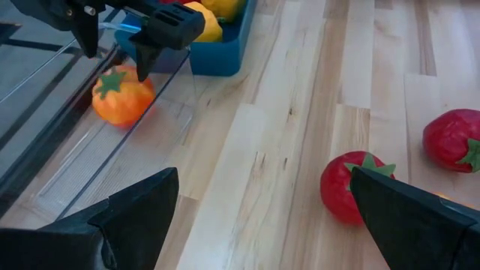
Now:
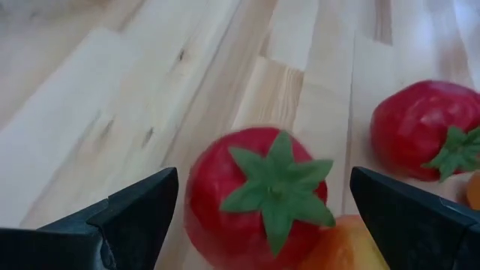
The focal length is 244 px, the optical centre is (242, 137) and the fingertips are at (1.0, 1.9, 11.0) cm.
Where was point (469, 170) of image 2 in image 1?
out of view
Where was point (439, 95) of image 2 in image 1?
[462, 120]
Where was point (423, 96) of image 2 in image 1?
[452, 120]
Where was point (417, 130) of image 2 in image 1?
[450, 142]
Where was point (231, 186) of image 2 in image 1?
[347, 180]
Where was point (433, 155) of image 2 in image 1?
[462, 156]
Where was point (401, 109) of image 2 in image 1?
[439, 130]
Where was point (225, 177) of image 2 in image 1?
[343, 176]
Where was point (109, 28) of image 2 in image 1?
[247, 103]
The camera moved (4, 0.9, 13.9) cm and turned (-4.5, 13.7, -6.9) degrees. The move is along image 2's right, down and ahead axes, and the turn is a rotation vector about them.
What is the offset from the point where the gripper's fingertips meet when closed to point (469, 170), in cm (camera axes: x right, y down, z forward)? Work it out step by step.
Same point in image 1: out of view, so can't triangulate
Depth: about 14.5 cm
Right of the camera: about 13.7 cm
Down from the camera: about 2.0 cm
From the fingertips = (right, down, depth) - fingertips = (13.7, 2.0, 14.5) - (1.0, 1.9, 11.0) = (12.7, 0.1, 3.5) cm
Is that point where the fingertips would close? no
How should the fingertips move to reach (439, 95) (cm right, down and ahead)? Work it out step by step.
Same point in image 1: (462, 120)
Lens distortion: small
Corrected for the turn = (462, 120) rotated by (4.5, -13.7, 6.9) degrees = (376, 124)
Shift in x = 376 - 439 = -63 px
Pixels from centre = 376 - 242 = 134 px
Depth = (focal length * move right - pixels from centre * move ahead) / shift = (244 * 4 - 134 * 13.9) / (-63) = (976 - 1862.6) / (-63) = -886.6 / (-63) = 14.1 cm
Right of the camera: about 11.6 cm
Down from the camera: about -2.4 cm
From the fingertips = (right, down, depth) - fingertips = (11.6, -2.4, 14.1) - (1.0, 1.9, 11.0) = (10.6, -4.3, 3.1) cm
Is that point where the fingertips would close? no
